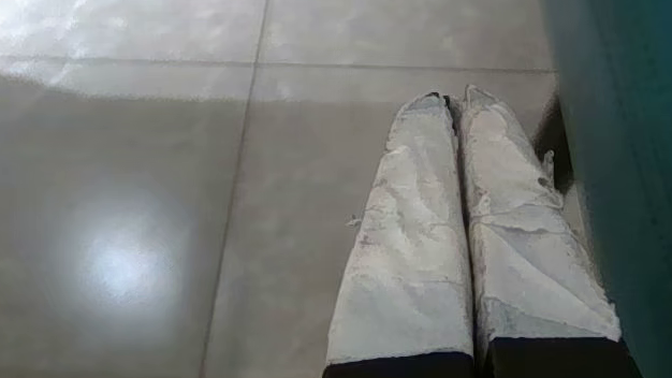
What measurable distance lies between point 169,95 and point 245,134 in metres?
0.133

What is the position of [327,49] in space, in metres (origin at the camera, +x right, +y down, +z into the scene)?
(-0.010, -0.210, 1.038)

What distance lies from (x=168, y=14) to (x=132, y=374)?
57.1 cm

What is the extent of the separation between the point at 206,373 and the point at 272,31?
53.2 cm

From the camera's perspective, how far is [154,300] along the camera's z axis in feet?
2.652

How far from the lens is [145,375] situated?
2.489ft

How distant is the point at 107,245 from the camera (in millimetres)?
850

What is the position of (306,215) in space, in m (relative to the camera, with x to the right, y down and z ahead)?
(-0.035, 0.031, 0.870)

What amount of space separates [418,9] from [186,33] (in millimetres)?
361

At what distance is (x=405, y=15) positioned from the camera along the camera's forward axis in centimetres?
107.7

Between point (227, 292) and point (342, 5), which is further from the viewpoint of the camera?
point (342, 5)

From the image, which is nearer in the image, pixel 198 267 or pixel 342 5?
pixel 198 267

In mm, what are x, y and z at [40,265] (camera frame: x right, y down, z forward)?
(-341, 88, 836)

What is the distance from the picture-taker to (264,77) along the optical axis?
1005 mm

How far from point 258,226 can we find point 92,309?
0.206 meters

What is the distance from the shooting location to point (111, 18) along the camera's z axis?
108.1cm

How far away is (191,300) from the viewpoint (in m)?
0.807

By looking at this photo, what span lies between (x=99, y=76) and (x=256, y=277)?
1.333 ft

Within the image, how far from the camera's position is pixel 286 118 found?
0.961 m

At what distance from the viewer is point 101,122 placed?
95.9cm
